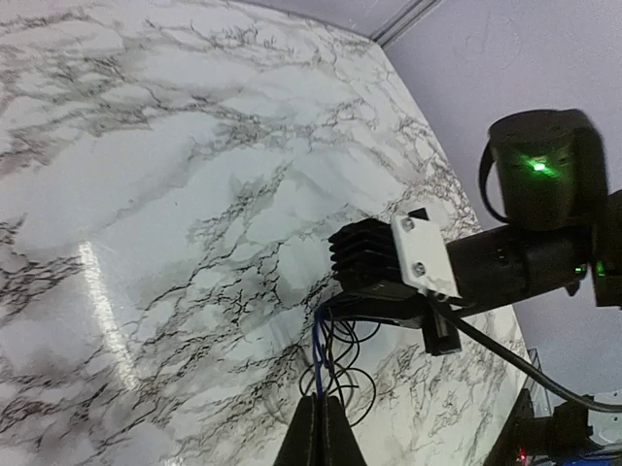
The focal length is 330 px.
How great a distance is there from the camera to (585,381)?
18.34 inches

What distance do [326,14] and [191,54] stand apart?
0.327m

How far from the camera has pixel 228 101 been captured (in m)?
0.288

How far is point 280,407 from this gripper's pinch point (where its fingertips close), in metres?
0.142

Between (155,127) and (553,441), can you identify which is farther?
(553,441)

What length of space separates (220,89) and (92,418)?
29.1cm

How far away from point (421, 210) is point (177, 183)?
180mm

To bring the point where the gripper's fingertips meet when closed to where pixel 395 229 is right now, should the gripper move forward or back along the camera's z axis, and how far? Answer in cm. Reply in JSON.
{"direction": "forward", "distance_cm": 6.5}

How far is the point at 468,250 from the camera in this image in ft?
0.671

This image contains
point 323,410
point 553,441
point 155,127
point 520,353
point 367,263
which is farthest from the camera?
point 520,353

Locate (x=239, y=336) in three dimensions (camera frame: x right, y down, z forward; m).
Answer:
(-0.054, 0.067, 0.218)

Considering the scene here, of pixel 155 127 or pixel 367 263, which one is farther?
pixel 155 127

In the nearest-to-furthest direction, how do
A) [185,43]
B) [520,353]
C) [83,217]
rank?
[83,217] → [185,43] → [520,353]

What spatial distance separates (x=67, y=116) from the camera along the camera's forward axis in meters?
0.187

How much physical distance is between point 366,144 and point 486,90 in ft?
1.030

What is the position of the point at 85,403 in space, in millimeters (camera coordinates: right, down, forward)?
(-135, 95, 141)

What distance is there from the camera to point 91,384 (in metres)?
0.148

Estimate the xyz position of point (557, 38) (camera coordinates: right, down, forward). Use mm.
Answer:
(413, -346, 384)

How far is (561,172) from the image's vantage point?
0.143 meters

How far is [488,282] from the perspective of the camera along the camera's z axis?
19.3 cm

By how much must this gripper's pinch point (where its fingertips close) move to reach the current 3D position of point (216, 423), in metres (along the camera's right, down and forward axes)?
(-0.067, 0.067, 0.091)

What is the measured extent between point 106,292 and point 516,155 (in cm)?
25.3

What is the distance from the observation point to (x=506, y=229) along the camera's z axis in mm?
201

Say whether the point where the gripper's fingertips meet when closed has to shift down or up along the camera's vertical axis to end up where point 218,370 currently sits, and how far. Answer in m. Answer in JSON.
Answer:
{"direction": "down", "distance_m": 0.034}

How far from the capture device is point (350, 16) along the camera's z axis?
517 mm

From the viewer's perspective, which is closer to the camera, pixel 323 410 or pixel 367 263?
pixel 323 410

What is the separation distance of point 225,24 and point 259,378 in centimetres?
38.1
